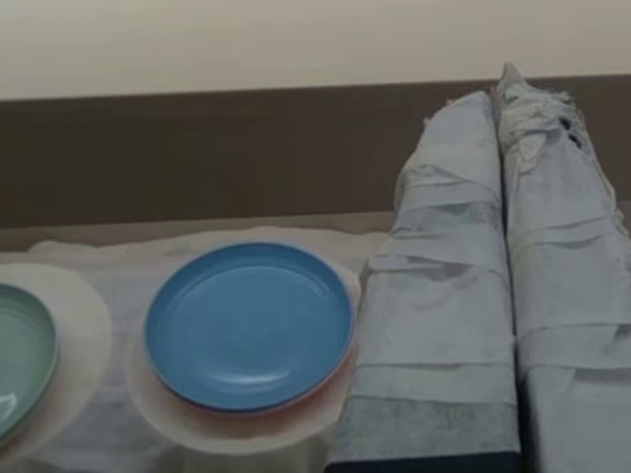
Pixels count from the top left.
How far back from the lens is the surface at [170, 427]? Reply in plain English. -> The surface at [170, 427] sits about 30.8 in away.
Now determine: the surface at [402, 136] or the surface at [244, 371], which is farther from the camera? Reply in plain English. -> The surface at [244, 371] sits farther back.
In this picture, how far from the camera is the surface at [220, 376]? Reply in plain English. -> Maybe 31.8 in.
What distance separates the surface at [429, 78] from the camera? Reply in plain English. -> 16.8 in from the camera.
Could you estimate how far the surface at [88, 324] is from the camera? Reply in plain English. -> The depth is 34.2 in.
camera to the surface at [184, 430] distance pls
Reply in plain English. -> Maybe 30.6 in.
